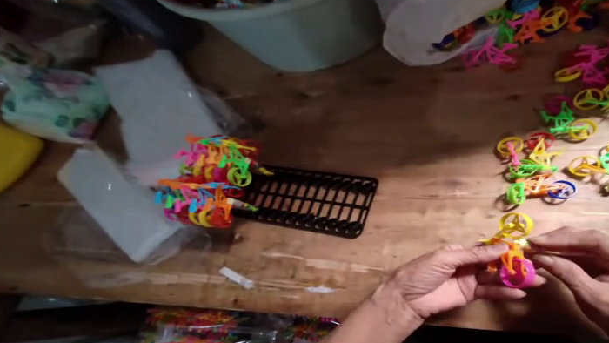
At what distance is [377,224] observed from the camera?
0.334 m

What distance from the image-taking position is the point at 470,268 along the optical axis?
21.3cm

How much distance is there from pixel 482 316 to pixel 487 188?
19.3 cm

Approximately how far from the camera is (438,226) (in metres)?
0.295

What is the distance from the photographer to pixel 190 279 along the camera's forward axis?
429mm

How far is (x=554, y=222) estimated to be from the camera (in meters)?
0.237

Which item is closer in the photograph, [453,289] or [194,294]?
[453,289]

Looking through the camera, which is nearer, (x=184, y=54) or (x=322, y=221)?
(x=322, y=221)

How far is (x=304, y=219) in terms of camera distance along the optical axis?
386mm

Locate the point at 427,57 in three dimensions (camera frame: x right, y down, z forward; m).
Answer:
(0.163, -0.197, 0.388)

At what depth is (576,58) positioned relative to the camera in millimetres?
309

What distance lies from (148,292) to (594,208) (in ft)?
1.968

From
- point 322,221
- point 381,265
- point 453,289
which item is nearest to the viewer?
point 453,289

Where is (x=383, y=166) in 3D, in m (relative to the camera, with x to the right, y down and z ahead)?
(0.101, -0.010, 0.365)

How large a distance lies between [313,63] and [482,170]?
0.328 metres

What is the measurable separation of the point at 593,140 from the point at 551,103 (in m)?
0.078

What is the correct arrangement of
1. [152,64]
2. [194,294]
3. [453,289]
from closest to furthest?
1. [453,289]
2. [194,294]
3. [152,64]

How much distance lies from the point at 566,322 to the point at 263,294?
35.7cm

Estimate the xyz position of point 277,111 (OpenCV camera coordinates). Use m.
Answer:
(-0.031, -0.113, 0.497)

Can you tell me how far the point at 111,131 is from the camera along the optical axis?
24.62 inches

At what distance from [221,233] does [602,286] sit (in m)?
0.444

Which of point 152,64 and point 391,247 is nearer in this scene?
point 391,247

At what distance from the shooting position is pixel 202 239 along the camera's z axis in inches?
17.50
